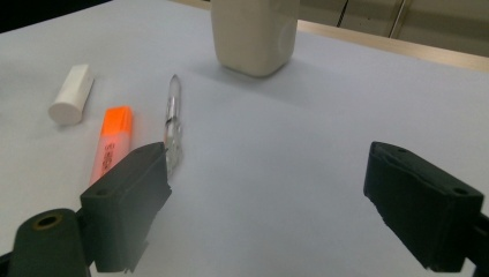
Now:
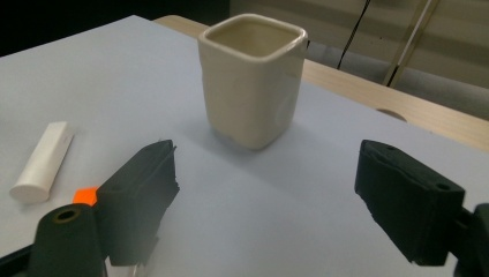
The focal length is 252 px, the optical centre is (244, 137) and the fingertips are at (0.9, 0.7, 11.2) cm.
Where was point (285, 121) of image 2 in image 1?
[287, 51]
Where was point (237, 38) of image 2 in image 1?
out of view
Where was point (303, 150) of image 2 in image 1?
[306, 78]
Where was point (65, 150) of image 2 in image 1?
[89, 87]
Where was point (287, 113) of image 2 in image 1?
[288, 43]
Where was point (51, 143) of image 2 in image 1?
[77, 79]
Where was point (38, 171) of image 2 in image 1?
[71, 94]
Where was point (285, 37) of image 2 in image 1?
out of view
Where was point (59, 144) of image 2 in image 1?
[84, 81]
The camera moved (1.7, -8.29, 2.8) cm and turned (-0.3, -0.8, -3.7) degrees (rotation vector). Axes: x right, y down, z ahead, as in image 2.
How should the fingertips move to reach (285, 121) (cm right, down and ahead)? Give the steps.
Match in image 1: (287, 51)
Lens distortion: small
Corrected for the turn = (287, 51) rotated by (0.3, 0.8, 3.7) degrees = (296, 52)
Disparity in y = 52 - 121 = -69 px
Pixels from centre = 52 - 137 = -85 px
Depth = (focal length * move down - pixels from centre * move ahead) / disparity = (252 * (-8.29) - (-85) * 2.8) / (-69) = (-2089.08 - (-238)) / (-69) = -1851.08 / (-69) = 26.8 cm
Right of the camera = (x - centre x) * depth / focal length = (285 - 244) * 26.8 / 252 = 4.4 cm
Down from the camera = (y - centre y) * depth / focal length = (121 - 137) * 26.8 / 252 = -1.7 cm
From the fingertips = (right, down, depth) - fingertips = (4.4, -1.7, 26.8) - (0.9, 0.7, 11.2) = (3.5, -2.4, 15.6) cm
Would closing now pinch that exact spot? no
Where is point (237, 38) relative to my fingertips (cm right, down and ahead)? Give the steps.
Match in image 1: out of view, so can't triangulate
Depth by eye ~ 25.7 cm
Right of the camera = (x - centre x) * depth / focal length = (237 - 244) * 25.7 / 252 = -0.7 cm
Down from the camera = (y - centre y) * depth / focal length = (38 - 137) * 25.7 / 252 = -10.1 cm
From the fingertips = (right, down, depth) - fingertips = (-0.7, -10.1, 25.7) - (0.9, 0.7, 11.2) = (-1.6, -10.8, 14.5) cm
Would closing now pinch that exact spot? no
